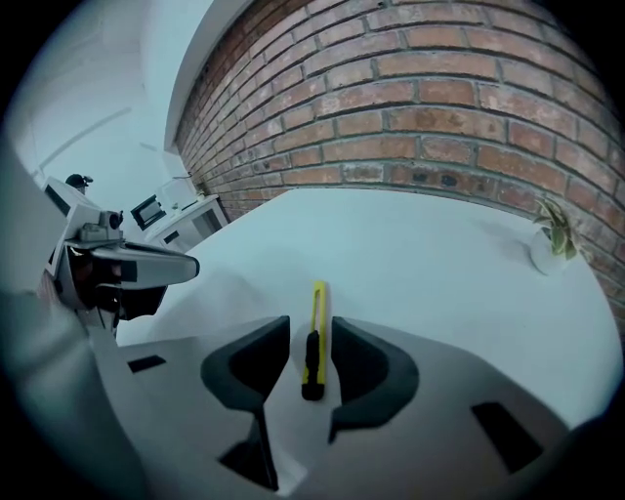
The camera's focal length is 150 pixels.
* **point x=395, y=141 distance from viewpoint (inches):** 9.5
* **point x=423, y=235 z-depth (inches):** 6.9
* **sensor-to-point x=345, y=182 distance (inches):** 14.6
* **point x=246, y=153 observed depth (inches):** 20.7
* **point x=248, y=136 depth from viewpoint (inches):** 18.1
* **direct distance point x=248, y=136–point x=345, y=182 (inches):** 17.0
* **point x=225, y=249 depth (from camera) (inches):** 10.2
